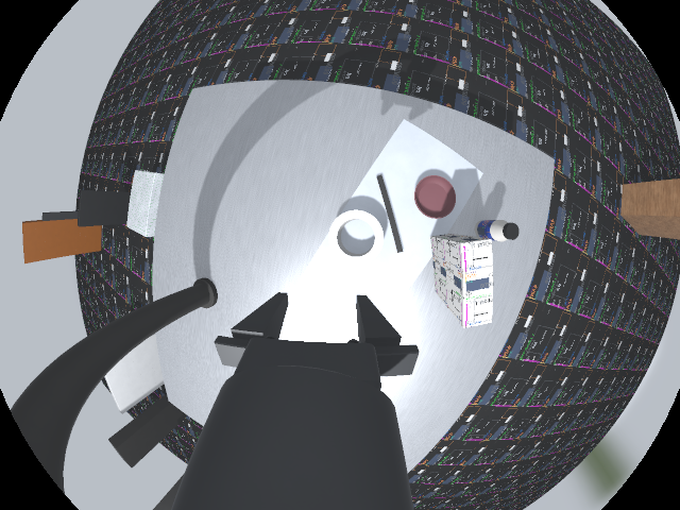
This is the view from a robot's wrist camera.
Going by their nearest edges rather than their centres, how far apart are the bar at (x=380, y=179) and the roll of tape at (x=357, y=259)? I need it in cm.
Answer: About 2.0 centimeters
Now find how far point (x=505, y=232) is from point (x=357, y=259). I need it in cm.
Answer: About 29.0 centimeters
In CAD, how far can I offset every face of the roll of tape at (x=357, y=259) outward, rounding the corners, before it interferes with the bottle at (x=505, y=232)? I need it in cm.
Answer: About 21.4 centimeters
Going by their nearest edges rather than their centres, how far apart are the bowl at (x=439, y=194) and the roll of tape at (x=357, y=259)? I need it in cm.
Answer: About 8.6 centimeters
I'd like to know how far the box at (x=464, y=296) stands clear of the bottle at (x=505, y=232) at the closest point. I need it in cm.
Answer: About 6.1 centimeters
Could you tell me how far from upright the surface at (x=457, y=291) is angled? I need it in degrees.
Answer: About 0 deg
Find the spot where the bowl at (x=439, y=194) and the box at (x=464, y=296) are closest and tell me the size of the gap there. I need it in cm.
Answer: About 3.6 centimeters
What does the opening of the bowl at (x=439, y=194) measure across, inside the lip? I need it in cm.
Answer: About 8.7 centimeters
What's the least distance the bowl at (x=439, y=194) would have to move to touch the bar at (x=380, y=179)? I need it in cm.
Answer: About 5.2 centimeters
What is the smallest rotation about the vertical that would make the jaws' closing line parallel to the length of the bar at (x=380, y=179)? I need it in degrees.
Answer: About 73 deg
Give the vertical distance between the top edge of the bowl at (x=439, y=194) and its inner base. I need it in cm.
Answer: About 2.1 centimeters
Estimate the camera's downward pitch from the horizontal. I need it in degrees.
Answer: About 78 deg
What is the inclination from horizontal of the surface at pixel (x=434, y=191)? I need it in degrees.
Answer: About 0 deg
